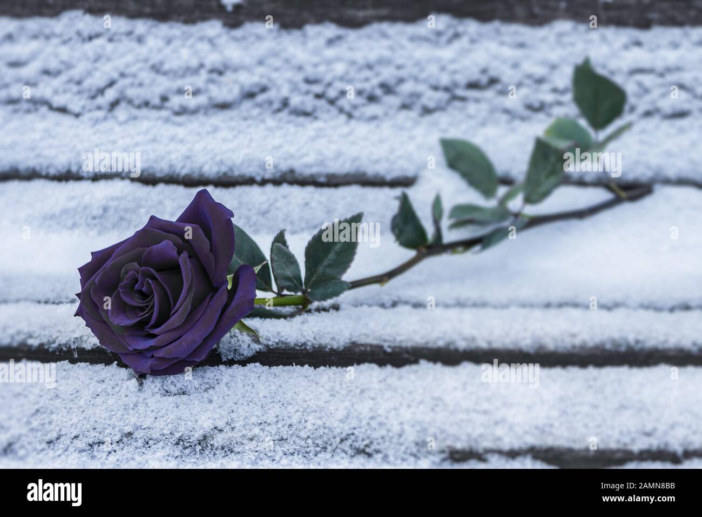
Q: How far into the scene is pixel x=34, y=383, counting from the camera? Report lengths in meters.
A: 0.357
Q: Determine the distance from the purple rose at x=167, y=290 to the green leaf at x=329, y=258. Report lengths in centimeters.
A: 8.9
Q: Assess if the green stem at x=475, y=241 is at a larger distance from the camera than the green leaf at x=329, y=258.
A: yep
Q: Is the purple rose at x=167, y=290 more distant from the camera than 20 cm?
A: yep
